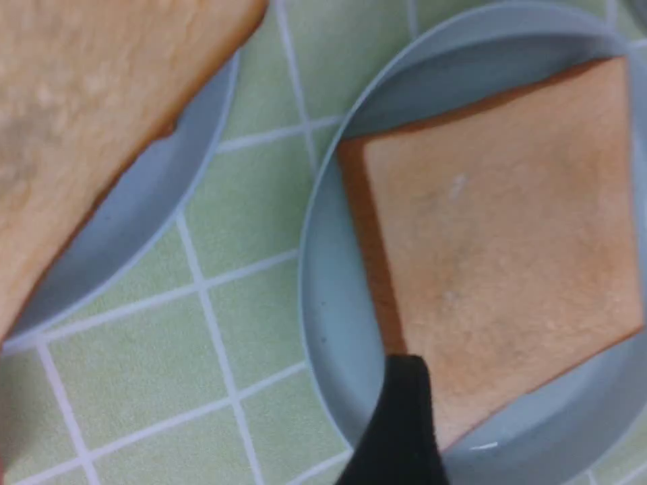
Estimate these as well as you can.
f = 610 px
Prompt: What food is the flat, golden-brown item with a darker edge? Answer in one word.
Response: Bread

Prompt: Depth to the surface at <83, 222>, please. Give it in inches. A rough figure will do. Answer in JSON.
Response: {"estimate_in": 5}

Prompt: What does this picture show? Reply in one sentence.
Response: Two pale blue-grey plates, each holding a piece of toasted-looking bread, sit on a green surface with a grid of white lines, with a dark gripper tip at the bottom edge.

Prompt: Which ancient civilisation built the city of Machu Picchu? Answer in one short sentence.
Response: Machu Picchu was built by the Inca.

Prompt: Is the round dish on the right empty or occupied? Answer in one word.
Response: Occupied

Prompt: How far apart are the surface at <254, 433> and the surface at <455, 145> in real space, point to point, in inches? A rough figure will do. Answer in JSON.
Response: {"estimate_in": 5}

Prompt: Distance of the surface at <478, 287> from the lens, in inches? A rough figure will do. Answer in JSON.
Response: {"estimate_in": 9}

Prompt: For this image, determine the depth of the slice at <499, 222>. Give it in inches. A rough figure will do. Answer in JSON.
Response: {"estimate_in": 9}

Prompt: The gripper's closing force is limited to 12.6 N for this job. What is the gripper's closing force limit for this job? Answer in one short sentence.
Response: The gripper's closing force is limited to 12.6 N.

